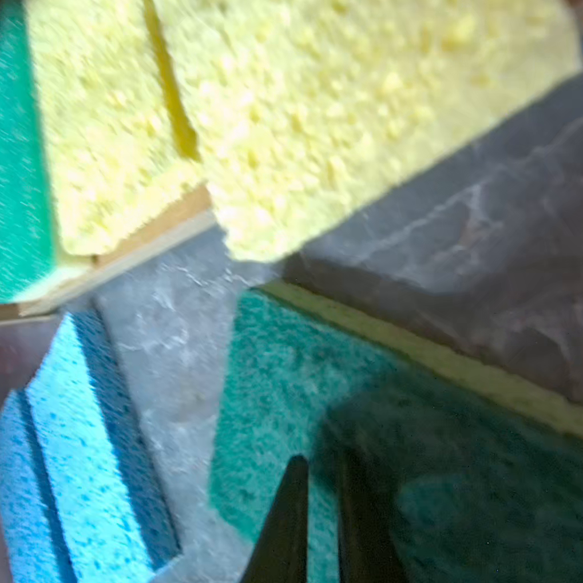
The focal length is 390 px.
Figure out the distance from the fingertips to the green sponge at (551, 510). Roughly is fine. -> Roughly 5 cm
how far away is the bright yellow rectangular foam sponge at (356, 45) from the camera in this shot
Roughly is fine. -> Roughly 7 cm
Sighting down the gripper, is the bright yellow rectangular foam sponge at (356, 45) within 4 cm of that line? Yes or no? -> No
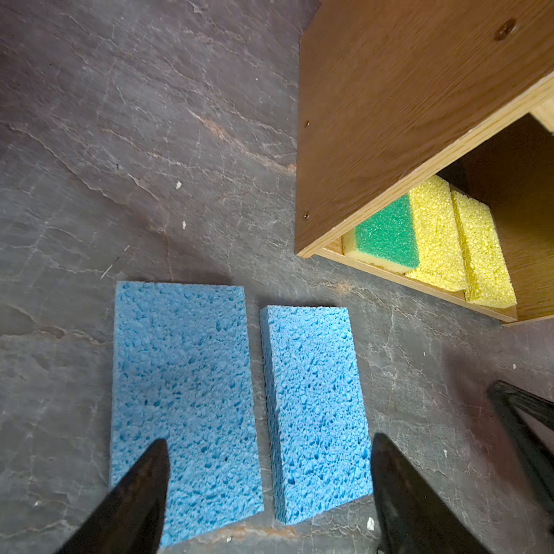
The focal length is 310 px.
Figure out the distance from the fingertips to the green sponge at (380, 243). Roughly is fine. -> Roughly 20 cm
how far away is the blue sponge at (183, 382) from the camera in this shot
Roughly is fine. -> Roughly 17 cm
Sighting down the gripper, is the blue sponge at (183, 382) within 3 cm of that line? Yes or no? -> No
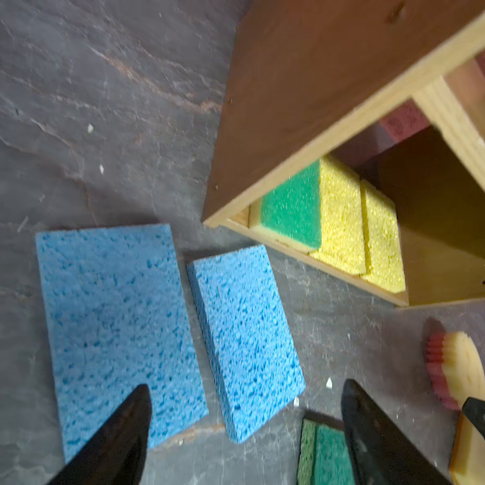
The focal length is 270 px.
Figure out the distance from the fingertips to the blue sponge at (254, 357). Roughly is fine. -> Roughly 12 cm
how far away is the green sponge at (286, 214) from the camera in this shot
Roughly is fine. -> Roughly 24 cm
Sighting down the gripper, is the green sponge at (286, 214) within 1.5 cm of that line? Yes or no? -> No
